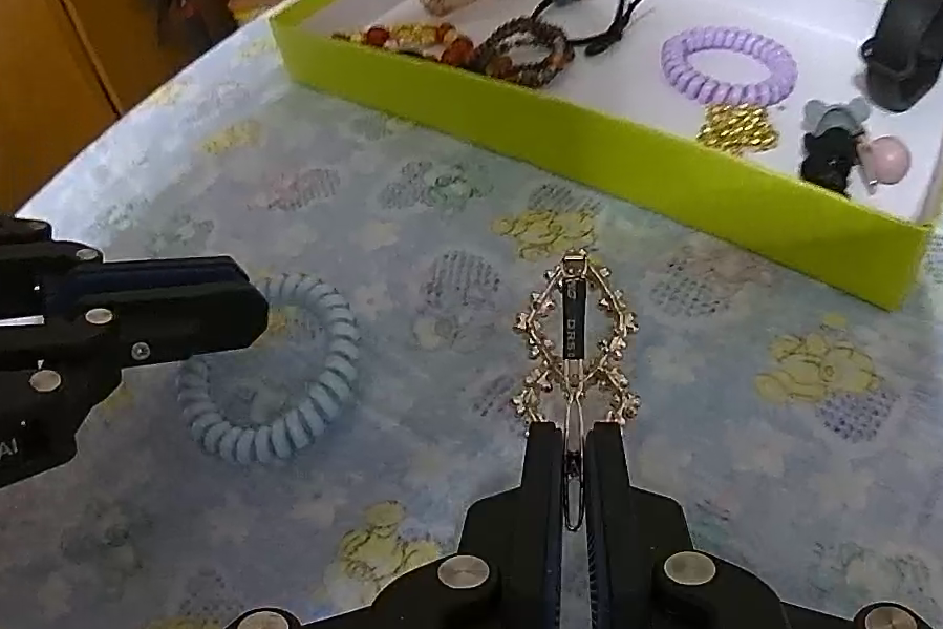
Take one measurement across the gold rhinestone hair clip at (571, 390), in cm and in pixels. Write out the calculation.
True span ~ 2.3 cm
Opposite edges: (519, 392), (629, 388)
Span in the image = sqrt((629 - 519)**2 + (392 - 388)**2) = 110 px
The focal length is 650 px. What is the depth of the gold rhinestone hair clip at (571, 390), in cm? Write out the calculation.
Distance = focal length * true span / span in the image = 650 * 2.3 / 110 = 13.6 cm
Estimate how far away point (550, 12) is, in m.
0.288
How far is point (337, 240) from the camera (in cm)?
20.1
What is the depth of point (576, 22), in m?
0.277
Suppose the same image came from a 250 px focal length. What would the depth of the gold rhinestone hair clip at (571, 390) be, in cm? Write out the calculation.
Distance = focal length * true span / span in the image = 250 * 2.3 / 110 = 5.2 cm
